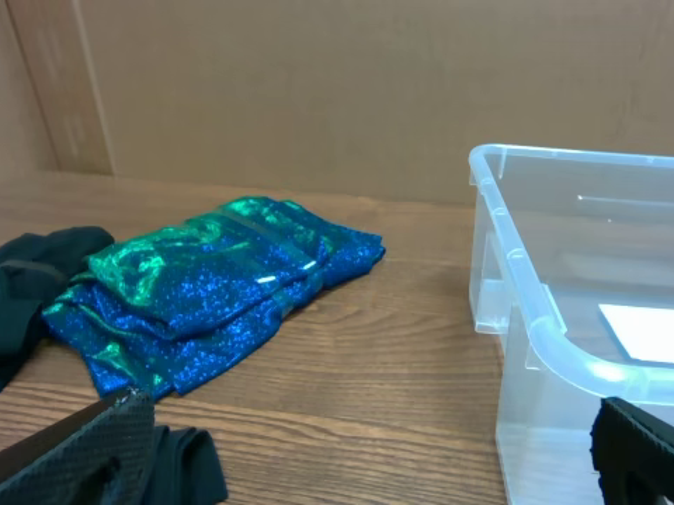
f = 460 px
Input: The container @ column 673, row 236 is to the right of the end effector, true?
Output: Yep.
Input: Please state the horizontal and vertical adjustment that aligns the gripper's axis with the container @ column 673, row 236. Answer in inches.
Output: 10.5 right / 3.5 down
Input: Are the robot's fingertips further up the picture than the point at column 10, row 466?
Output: Yep.
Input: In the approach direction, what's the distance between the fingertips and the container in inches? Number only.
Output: 11.7
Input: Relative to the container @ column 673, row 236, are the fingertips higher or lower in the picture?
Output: Lower.
